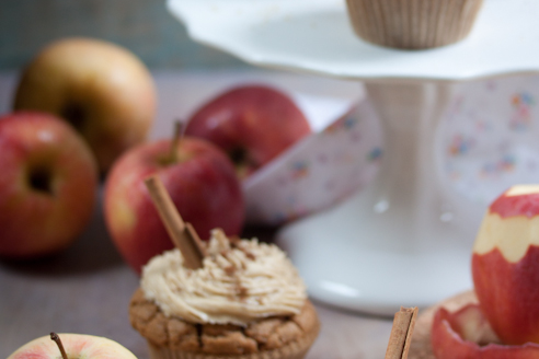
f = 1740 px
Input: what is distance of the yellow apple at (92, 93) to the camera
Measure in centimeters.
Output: About 92 centimeters.
